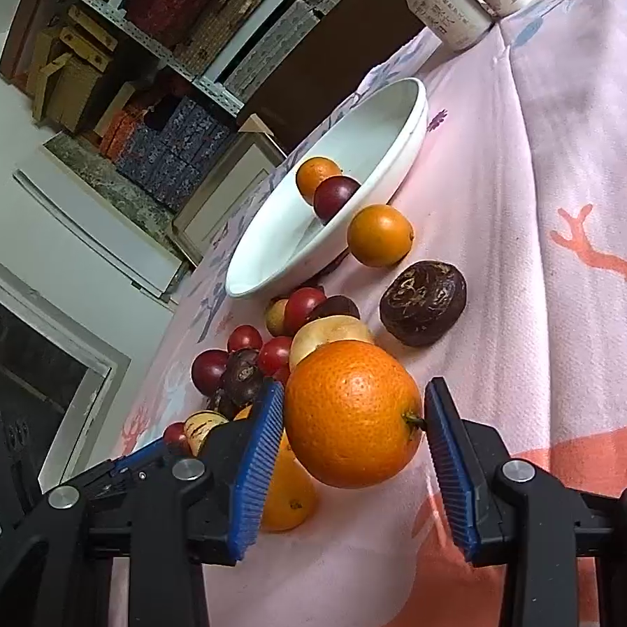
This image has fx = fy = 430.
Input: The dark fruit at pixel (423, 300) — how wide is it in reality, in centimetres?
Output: 4.0 cm
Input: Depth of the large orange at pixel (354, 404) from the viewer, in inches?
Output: 4.3 in
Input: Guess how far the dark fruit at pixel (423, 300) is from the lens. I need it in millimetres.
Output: 182 mm
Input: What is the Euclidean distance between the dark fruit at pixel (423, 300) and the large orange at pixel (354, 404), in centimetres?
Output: 8.1 cm
